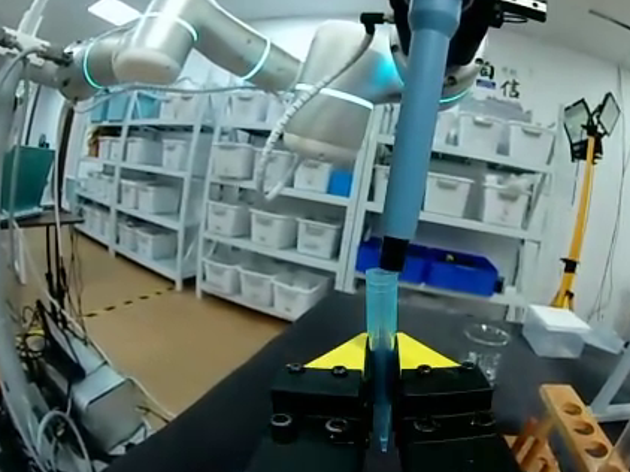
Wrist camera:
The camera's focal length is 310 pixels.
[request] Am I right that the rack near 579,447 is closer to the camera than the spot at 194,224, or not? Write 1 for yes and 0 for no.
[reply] 1
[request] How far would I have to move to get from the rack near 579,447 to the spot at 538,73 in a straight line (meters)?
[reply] 2.707 meters
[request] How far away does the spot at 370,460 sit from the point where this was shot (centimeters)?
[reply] 23.3 centimeters
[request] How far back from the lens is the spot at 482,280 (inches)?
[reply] 62.8 inches
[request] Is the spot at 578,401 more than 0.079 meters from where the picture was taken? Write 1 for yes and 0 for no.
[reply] 1
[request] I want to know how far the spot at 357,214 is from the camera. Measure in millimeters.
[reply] 1896 millimeters
